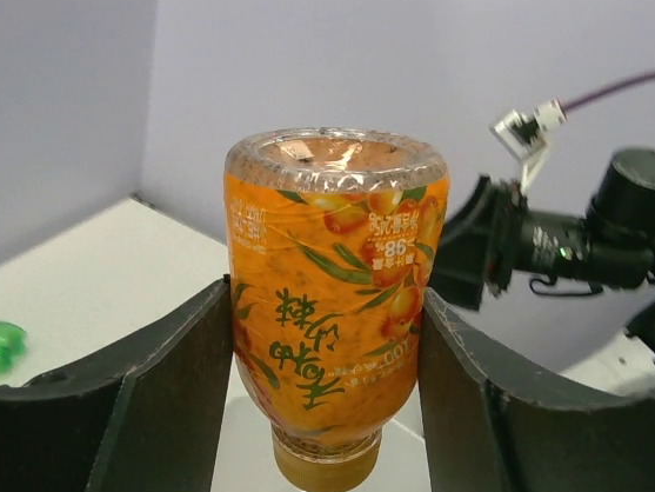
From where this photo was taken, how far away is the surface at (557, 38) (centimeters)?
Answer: approx. 60.7 centimeters
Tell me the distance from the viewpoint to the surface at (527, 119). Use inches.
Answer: approx. 14.1 inches
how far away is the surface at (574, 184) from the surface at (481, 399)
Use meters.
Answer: approx. 0.719 meters
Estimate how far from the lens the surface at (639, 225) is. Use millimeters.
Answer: approx. 328 millimeters
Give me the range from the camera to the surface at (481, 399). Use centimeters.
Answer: approx. 6.2 centimeters
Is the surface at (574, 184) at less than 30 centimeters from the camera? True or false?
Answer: false
